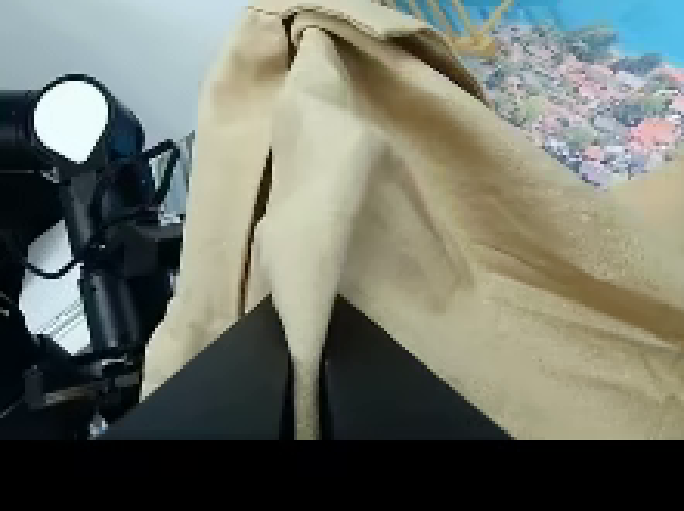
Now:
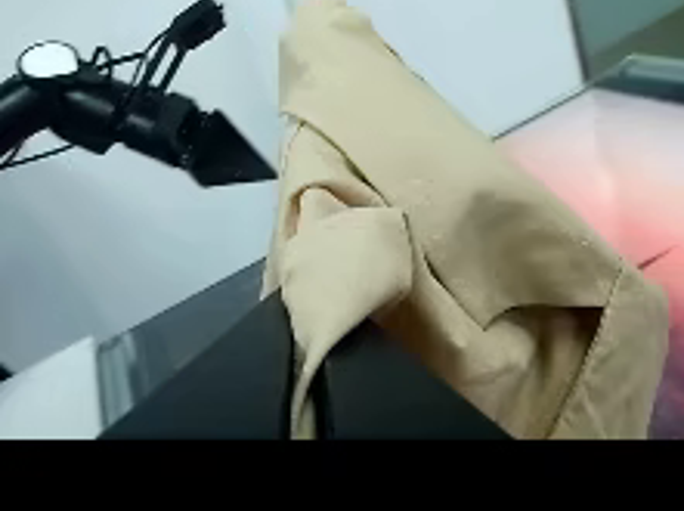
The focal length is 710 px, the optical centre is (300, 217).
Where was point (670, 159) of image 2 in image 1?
out of view
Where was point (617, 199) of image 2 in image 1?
out of view
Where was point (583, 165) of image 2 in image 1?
out of view
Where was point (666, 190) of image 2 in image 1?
out of view
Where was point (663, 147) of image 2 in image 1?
out of view
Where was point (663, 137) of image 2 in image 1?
out of view
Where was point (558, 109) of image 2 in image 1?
out of view
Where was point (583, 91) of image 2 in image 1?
out of view
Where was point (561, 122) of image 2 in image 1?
out of view
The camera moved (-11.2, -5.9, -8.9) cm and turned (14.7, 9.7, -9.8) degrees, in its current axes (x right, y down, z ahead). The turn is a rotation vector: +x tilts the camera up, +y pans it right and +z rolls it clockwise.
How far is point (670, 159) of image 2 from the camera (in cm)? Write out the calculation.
In image 1: out of view, so can't triangulate
Estimated depth ≈ 101.7 cm
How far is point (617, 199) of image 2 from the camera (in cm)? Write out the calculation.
In image 1: out of view, so can't triangulate
Estimated depth ≈ 97.4 cm
